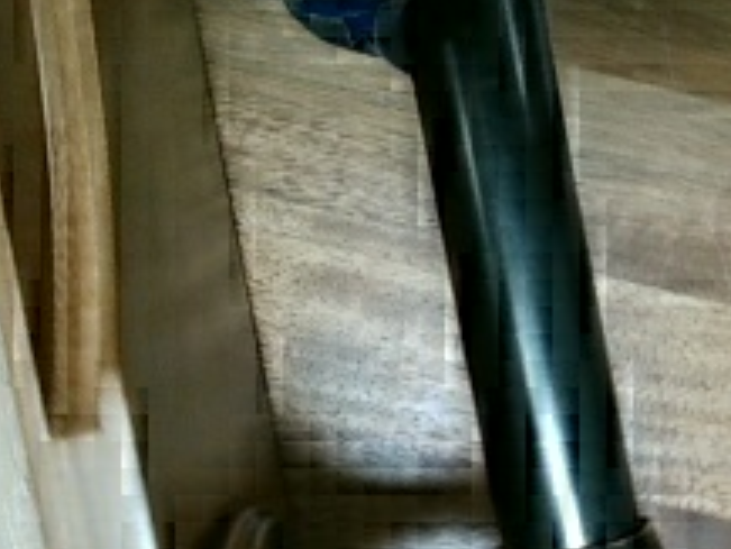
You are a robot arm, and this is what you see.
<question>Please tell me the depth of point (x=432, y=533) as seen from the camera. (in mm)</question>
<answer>217 mm</answer>
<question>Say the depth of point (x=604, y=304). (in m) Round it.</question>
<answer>0.22 m</answer>
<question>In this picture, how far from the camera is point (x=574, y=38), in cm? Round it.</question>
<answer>22 cm</answer>
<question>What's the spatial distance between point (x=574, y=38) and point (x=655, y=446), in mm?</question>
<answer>88 mm</answer>
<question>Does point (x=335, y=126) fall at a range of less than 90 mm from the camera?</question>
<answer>Nope</answer>
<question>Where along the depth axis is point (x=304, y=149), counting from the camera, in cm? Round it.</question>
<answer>22 cm</answer>
